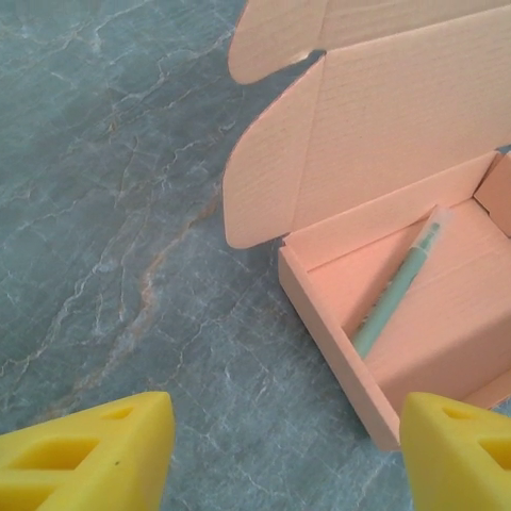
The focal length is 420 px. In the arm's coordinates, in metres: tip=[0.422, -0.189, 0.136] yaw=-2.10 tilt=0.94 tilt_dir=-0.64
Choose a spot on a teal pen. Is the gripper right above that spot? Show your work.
Teal pen: at (398, 291)
Going straight down, the gripper lands at: (253, 445)
Offset right in the image ≈ 0.077 m
Offset up in the image ≈ 0.077 m
Image right, in the arm's axes = (cos(yaw), sin(yaw)) = (cos(-2.10), sin(-2.10)) = (-0.505, -0.863)
Image up, in the arm's axes = (-sin(yaw), cos(yaw)) = (0.863, -0.505)
Move = offset right × image right + offset up × image up = 0.077 × (-0.505, -0.863) + 0.077 × (0.863, -0.505) = (0.028, -0.105) m
Goal = tip + move = (0.422, -0.189) + (0.028, -0.105) = (0.450, -0.294) m
Length of the move = √(0.028² + (-0.105)²) = 0.109 m
Lined up (within 0.02 m)? 0.109 ≥ 0.02, so no
